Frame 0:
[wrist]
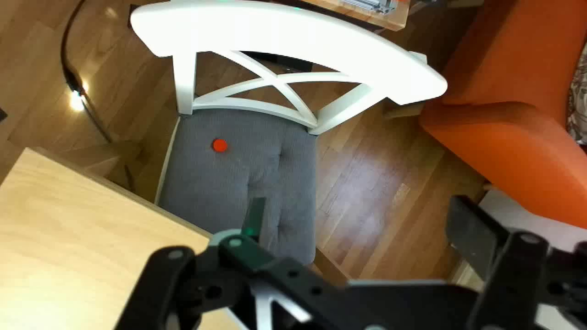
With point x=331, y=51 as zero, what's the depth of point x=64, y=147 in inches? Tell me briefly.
27.1 inches farther.
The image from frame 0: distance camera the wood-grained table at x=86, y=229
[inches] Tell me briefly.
Roughly 21.8 inches.
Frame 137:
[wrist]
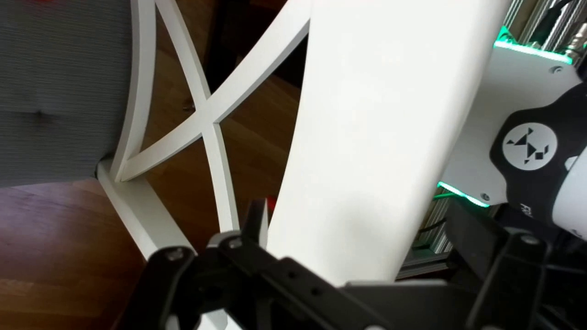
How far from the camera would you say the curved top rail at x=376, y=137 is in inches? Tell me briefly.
7.1 inches or so.
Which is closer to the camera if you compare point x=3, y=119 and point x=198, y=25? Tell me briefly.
Point x=3, y=119 is in front.
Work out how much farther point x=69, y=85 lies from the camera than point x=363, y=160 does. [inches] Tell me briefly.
Roughly 9.5 inches farther from the camera.
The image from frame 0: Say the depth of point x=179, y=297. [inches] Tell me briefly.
About 3.5 inches.
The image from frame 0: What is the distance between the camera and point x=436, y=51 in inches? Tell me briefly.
Somewhere near 60.3 inches.
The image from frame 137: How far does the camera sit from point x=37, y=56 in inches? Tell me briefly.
It's about 15.9 inches away.
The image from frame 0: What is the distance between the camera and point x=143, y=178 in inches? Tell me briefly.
About 49.0 inches from the camera.
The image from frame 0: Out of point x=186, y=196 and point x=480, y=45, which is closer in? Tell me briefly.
The closer one is point x=186, y=196.
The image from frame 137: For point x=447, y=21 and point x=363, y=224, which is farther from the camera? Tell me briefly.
Point x=363, y=224 is further.
